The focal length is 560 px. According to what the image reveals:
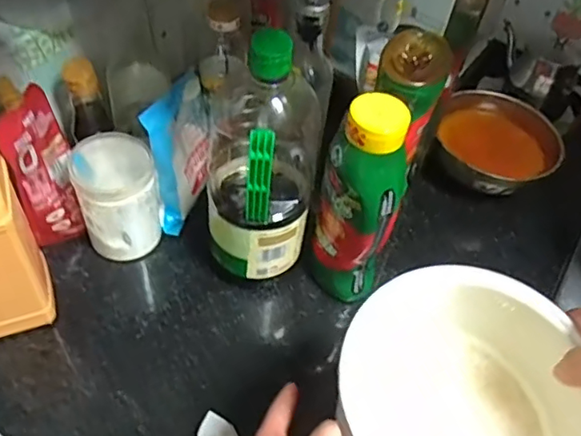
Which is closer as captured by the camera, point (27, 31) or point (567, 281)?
point (27, 31)

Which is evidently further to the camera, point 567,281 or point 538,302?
point 567,281

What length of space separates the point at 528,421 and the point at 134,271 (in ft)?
1.419

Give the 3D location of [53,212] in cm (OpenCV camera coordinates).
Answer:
(-26.1, -0.6, 61.5)

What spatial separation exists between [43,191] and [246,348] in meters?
0.273

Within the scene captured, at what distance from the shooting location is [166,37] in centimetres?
72.7

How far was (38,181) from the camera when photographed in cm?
58.6

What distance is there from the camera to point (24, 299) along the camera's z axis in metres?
0.539

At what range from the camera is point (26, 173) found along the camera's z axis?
1.865ft

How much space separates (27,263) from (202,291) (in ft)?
0.618

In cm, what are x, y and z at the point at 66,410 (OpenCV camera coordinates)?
(-21.3, 18.3, 53.2)

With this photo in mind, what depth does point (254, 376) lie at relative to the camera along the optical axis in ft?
1.882

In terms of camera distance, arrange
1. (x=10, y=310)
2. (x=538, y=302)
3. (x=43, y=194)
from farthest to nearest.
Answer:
(x=43, y=194) > (x=10, y=310) > (x=538, y=302)

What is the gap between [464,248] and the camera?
722mm

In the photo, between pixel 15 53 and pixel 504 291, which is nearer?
pixel 504 291

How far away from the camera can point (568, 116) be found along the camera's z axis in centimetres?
84.3

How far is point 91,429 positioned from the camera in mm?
523

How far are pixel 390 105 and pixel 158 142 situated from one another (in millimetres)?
248

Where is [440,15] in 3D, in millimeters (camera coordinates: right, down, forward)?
(185, -249, 691)

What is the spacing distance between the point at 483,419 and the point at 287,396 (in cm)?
14.7

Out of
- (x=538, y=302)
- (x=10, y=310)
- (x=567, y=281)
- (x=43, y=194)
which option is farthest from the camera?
(x=567, y=281)

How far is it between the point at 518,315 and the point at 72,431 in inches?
15.96

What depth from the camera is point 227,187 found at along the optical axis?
0.554m
